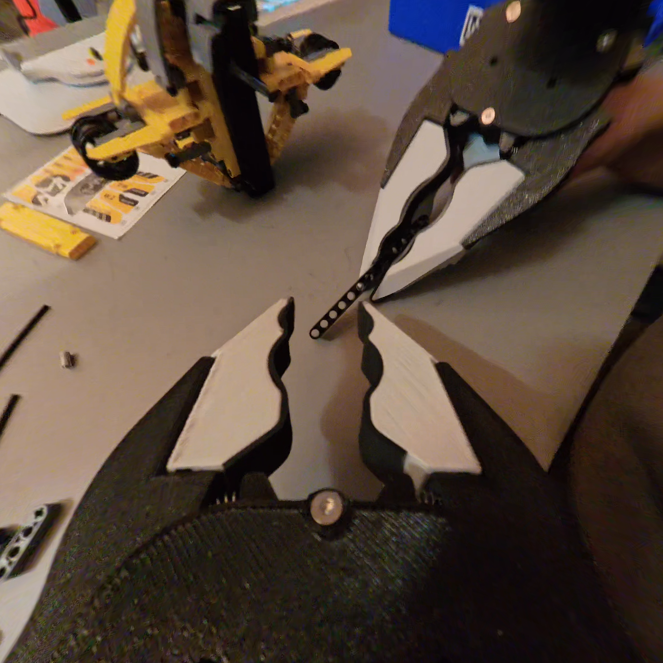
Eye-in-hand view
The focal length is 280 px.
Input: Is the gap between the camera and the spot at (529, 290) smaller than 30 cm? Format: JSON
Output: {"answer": true}
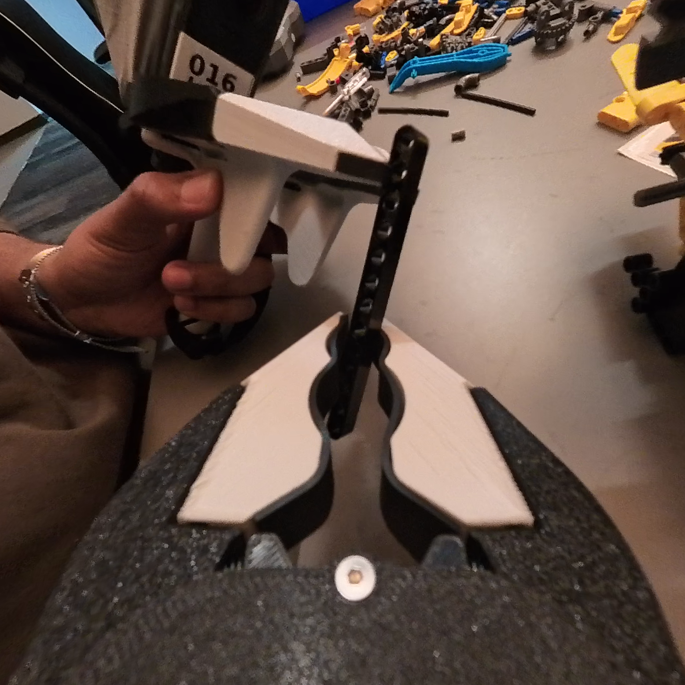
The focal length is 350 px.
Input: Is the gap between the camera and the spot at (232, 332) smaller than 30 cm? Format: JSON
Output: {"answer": true}
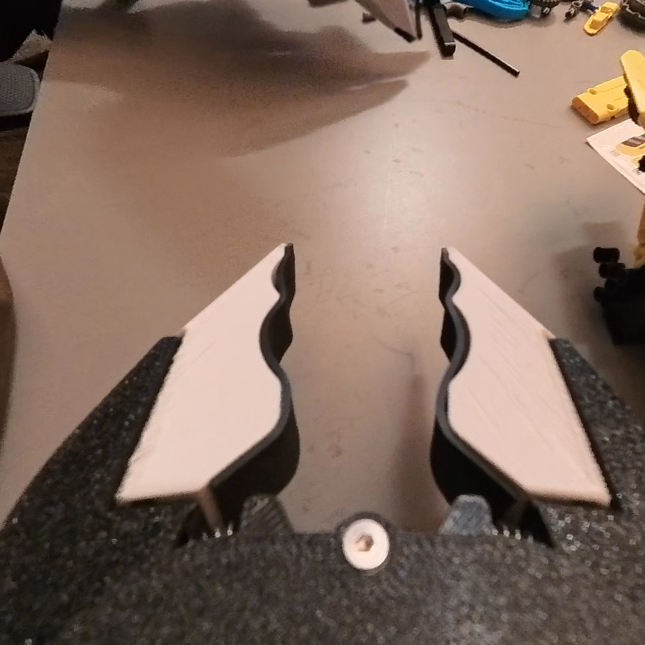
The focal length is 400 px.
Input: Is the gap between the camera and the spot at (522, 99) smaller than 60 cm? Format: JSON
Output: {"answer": true}
